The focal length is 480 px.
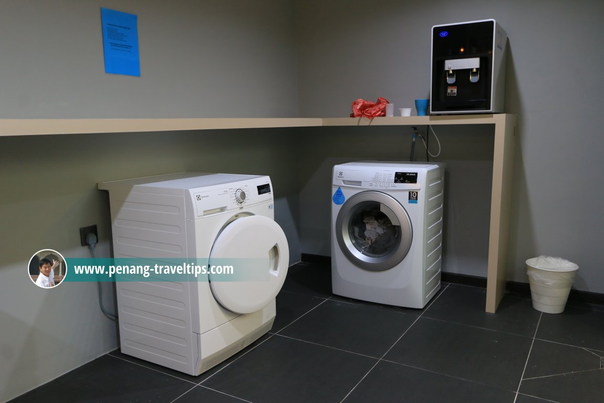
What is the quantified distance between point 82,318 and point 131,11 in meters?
1.48

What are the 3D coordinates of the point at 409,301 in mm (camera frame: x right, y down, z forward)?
(635, 587, 2844)

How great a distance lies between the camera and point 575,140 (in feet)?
9.33

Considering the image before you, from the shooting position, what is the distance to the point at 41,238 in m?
2.05

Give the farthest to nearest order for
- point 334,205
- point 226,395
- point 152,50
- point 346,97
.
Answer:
point 346,97
point 334,205
point 152,50
point 226,395

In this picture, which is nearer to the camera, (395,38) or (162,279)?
(162,279)

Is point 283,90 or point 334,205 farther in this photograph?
point 283,90

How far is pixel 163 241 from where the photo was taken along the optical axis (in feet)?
6.90

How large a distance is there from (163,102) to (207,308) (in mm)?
1139

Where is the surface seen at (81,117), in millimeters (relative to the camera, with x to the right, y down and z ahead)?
(-982, -375, 2154)

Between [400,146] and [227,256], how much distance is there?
1.74 m

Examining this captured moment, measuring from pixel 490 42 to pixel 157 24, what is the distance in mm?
1740

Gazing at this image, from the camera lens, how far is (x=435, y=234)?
2.99 metres

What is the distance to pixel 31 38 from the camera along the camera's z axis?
76.6 inches

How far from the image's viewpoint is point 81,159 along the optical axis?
2168mm

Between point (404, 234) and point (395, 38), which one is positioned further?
point (395, 38)

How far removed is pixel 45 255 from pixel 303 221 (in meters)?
2.10

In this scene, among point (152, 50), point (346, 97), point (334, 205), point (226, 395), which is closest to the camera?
point (226, 395)

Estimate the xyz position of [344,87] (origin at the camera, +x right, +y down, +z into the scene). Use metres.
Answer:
(0.31, -0.84, 3.54)

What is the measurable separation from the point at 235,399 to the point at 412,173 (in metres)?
1.50

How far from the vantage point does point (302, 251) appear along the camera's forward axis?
154 inches

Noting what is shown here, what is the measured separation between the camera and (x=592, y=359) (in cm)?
226

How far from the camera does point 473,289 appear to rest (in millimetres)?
3197
